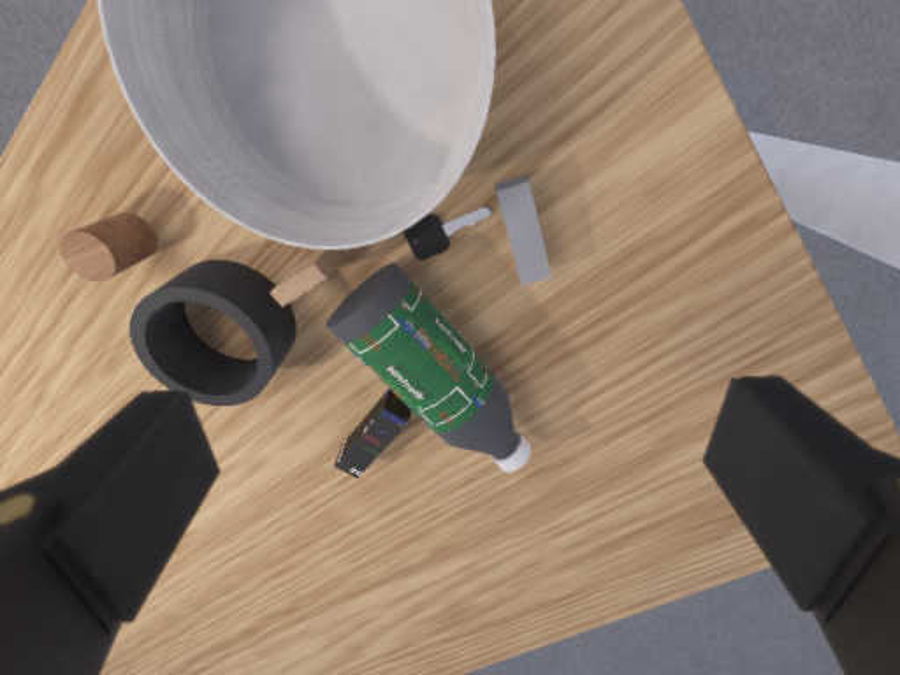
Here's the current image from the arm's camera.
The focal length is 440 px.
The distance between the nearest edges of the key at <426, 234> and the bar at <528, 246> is 0.007 m.
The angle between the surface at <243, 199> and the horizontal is 87 deg.
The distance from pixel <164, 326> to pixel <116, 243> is 0.064 m.
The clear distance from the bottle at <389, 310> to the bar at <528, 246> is 0.055 m.
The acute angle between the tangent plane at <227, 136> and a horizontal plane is 84 deg.
